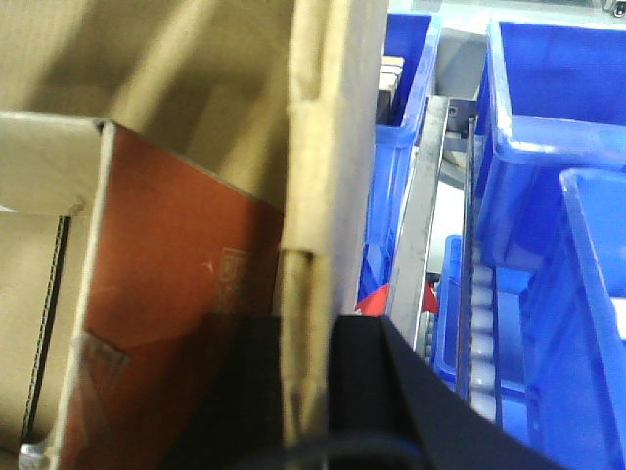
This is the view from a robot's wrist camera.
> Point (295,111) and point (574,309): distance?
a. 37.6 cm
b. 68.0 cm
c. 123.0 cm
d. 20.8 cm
a
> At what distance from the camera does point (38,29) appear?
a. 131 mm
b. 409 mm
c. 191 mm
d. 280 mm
d
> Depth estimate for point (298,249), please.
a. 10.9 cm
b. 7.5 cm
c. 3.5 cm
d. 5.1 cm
b
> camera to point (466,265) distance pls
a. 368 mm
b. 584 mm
b
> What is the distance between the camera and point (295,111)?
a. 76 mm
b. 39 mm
a
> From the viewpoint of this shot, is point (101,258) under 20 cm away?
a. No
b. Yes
b
